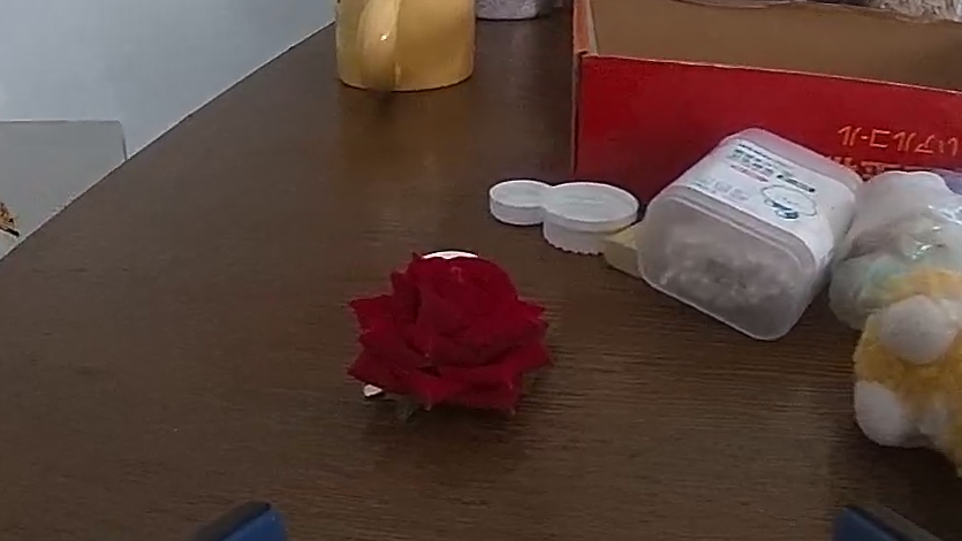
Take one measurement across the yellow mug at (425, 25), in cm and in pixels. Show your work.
Physical size ≈ 9.2 cm
Opposite edges: (335, 25), (475, 25)
Size in the image = 475 - 335 = 140 px
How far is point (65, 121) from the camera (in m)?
0.966
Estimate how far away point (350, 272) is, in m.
0.331
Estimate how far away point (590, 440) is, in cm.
24.7
